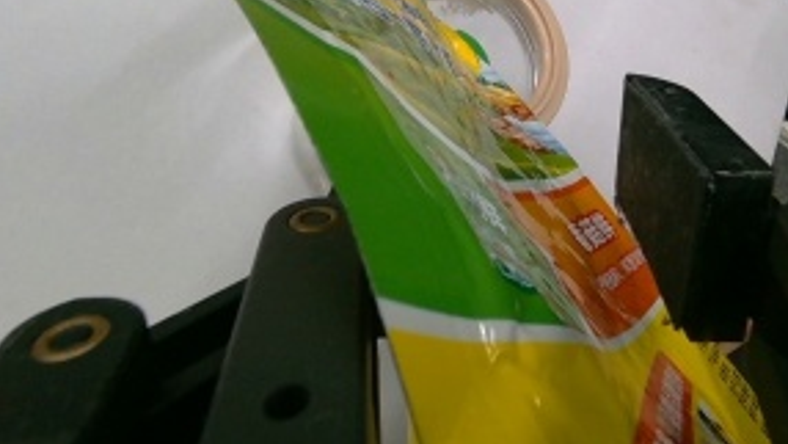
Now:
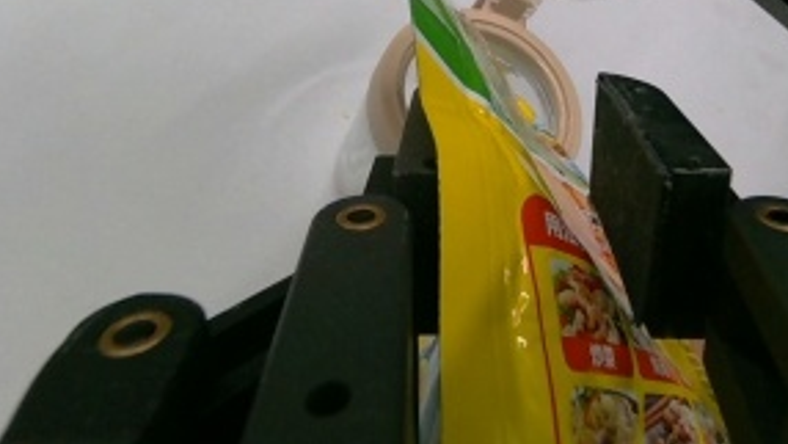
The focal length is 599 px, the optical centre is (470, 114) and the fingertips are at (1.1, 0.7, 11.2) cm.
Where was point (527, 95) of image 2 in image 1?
[502, 33]
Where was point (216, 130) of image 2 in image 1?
[151, 94]
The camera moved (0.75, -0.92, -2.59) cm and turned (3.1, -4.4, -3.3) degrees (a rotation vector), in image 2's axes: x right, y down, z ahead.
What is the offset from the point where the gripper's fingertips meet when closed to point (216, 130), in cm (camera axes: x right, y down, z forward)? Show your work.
In image 1: (151, 94)
Lens distortion: small
Corrected for the turn = (151, 94) rotated by (-3.1, 4.4, 3.3) degrees = (209, 110)
Disparity in y = 110 - 130 = -20 px
Pixels from centre = 110 - 114 = -4 px
Depth = (focal length * move down - pixels from centre * move ahead) / disparity = (599 * (-0.92) - (-4) * (-2.59)) / (-20) = (-551.08 - 10.36) / (-20) = -561.44 / (-20) = 28.1 cm
Right of the camera = (x - centre x) * depth / focal length = (216 - 470) * 28.1 / 599 = -11.9 cm
Down from the camera = (y - centre y) * depth / focal length = (130 - 114) * 28.1 / 599 = 0.8 cm
From the fingertips = (right, down, depth) - fingertips = (-11.9, 0.8, 28.1) - (1.1, 0.7, 11.2) = (-13.0, 0.1, 16.9) cm
Is that point where the fingertips would close? no
